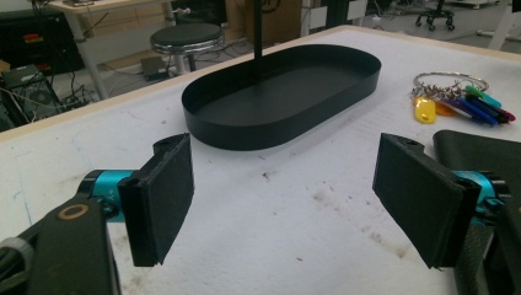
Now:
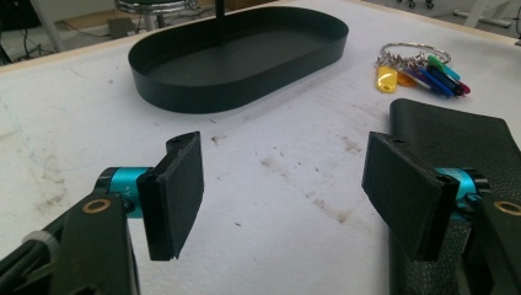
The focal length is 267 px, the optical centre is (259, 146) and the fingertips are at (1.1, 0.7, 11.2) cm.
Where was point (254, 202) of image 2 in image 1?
[312, 236]
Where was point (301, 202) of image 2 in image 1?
[358, 236]
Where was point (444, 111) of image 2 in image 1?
[489, 140]
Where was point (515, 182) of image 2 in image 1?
out of view
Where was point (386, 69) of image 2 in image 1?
[422, 100]
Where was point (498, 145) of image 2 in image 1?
out of view
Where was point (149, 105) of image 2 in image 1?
[201, 143]
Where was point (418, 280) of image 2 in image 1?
out of view
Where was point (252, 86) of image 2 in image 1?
[295, 122]
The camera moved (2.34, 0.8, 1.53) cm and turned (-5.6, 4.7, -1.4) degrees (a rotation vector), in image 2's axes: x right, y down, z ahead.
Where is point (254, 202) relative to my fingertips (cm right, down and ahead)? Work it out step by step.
In image 1: (312, 236)
Lens distortion: small
Corrected for the turn = (312, 236) rotated by (5.6, -4.7, 1.4) degrees = (287, 208)
Parallax in x = 287 - 254 = 33 px
Pixels from centre = 287 - 259 = 28 px
Depth = (focal length * move right - pixels from centre * move ahead) / parallax = (267 * 2.34 - 28 * 1.53) / 33 = (624.78 - 42.84) / 33 = 581.94 / 33 = 17.6 cm
Right of the camera = (x - centre x) * depth / focal length = (254 - 259) * 17.6 / 267 = -0.3 cm
Down from the camera = (y - centre y) * depth / focal length = (202 - 146) * 17.6 / 267 = 3.7 cm
From the fingertips = (right, down, depth) - fingertips = (-0.3, 3.7, 17.6) - (1.1, 0.7, 11.2) = (-1.4, 3.0, 6.4) cm
Between the fingers? no
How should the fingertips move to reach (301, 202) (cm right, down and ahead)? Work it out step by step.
In image 1: (358, 236)
Lens distortion: small
Corrected for the turn = (358, 236) rotated by (5.6, -4.7, 1.4) degrees = (330, 208)
Parallax in x = 330 - 301 = 29 px
Pixels from centre = 330 - 259 = 71 px
Depth = (focal length * move right - pixels from centre * move ahead) / parallax = (267 * 2.34 - 71 * 1.53) / 29 = (624.78 - 108.63) / 29 = 516.15 / 29 = 17.8 cm
Right of the camera = (x - centre x) * depth / focal length = (301 - 259) * 17.8 / 267 = 2.8 cm
Down from the camera = (y - centre y) * depth / focal length = (202 - 146) * 17.8 / 267 = 3.7 cm
From the fingertips = (right, down, depth) - fingertips = (2.8, 3.7, 17.8) - (1.1, 0.7, 11.2) = (1.7, 3.0, 6.6) cm
Between the fingers? no
